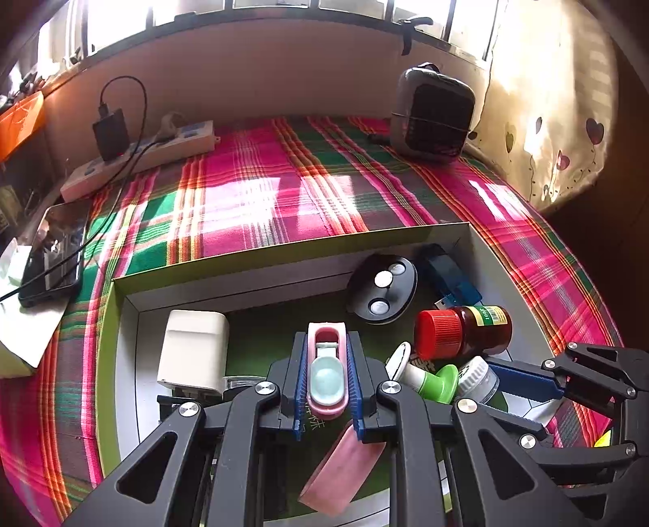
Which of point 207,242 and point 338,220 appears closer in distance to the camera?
point 207,242

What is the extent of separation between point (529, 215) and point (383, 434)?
0.38 meters

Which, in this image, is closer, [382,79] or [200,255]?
[200,255]

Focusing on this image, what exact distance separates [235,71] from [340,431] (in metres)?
0.47

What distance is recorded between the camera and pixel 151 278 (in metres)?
0.12

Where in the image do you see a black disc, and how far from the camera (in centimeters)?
[381,290], 13.8 centimeters

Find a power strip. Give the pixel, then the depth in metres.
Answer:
[178, 143], 0.246 metres

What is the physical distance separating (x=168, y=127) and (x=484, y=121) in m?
0.61

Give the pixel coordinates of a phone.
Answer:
(53, 251)

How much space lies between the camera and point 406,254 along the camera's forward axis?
0.531 feet

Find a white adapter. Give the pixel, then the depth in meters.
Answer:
(192,350), 0.103 meters

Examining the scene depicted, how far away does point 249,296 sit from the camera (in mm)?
139

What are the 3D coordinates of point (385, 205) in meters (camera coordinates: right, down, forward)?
(0.058, -0.066, 0.224)

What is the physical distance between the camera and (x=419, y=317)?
12.9 centimetres

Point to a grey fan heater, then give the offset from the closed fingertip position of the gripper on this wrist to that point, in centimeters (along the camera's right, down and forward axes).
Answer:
[432, 115], offset (14.0, -24.2, 12.2)

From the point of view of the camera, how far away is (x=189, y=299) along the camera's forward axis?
0.424ft

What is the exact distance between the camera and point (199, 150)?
0.27 m

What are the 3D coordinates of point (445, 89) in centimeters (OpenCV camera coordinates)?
(15.5, -23.7, 22.4)

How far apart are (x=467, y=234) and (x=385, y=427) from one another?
153mm

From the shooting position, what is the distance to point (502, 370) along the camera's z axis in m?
0.10

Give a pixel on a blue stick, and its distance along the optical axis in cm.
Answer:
(450,276), 15.2 cm

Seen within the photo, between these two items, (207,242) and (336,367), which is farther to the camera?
(207,242)

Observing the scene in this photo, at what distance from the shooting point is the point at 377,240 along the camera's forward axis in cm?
14.6
